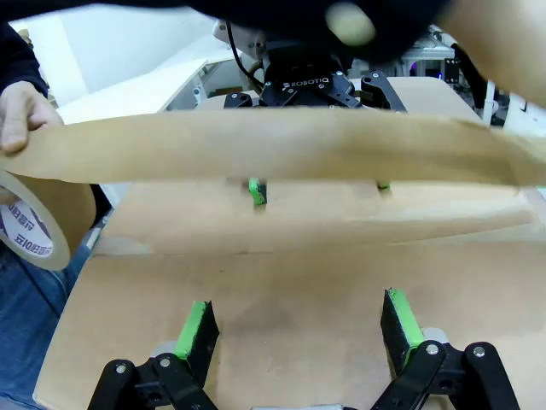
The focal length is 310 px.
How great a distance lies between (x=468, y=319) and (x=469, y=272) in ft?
0.12

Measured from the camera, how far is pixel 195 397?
0.09 m

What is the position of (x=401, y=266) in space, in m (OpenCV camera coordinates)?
(0.089, 0.036, 0.188)

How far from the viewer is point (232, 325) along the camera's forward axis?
17.7cm

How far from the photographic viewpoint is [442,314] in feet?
0.51

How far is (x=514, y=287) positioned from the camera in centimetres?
15.6

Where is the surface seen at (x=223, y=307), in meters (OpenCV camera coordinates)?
(-0.026, 0.060, 0.187)

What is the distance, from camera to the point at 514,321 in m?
0.14

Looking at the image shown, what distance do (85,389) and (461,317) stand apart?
0.23 m

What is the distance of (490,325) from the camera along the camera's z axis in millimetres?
143

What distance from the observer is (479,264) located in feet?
0.58

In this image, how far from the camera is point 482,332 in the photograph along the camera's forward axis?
0.14 m

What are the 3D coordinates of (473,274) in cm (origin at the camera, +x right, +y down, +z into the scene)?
(13.8, 4.2, 17.1)

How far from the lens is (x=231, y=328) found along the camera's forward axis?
6.89 inches
